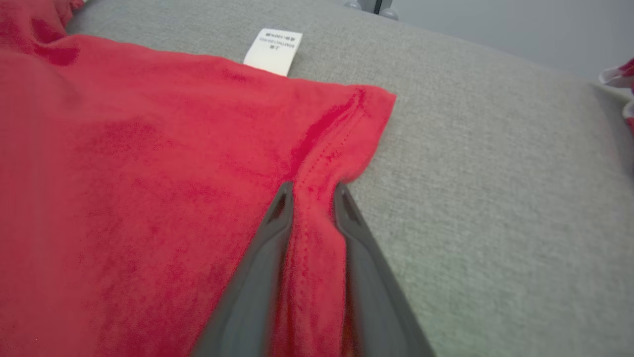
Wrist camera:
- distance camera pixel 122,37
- About 13.9 cm.
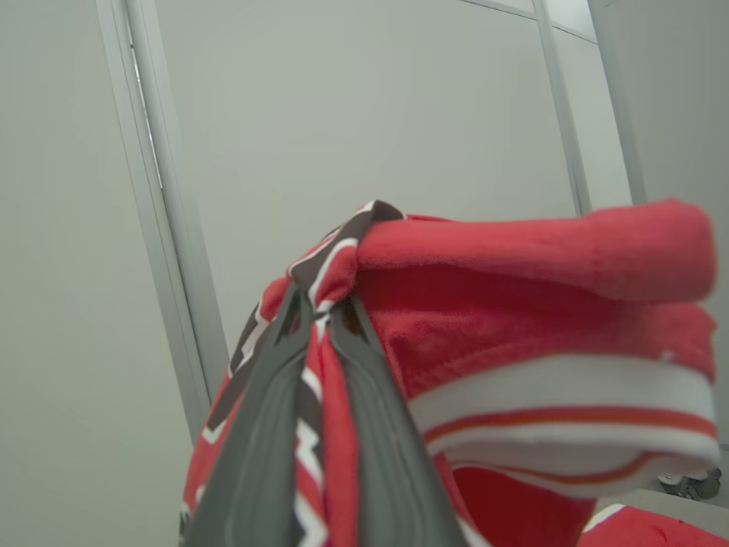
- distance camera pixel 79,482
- About 36.3 cm.
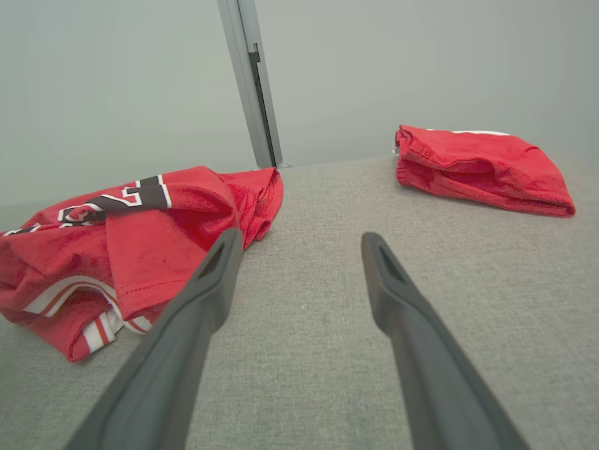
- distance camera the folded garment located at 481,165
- About 26.3 cm.
